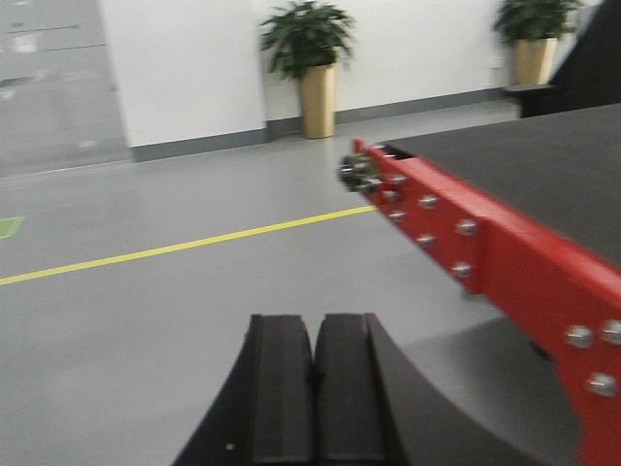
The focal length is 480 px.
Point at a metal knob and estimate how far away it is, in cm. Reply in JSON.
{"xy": [578, 335], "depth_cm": 39.1}
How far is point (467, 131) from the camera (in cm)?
89.1
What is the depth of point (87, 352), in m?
1.54
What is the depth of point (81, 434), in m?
1.25
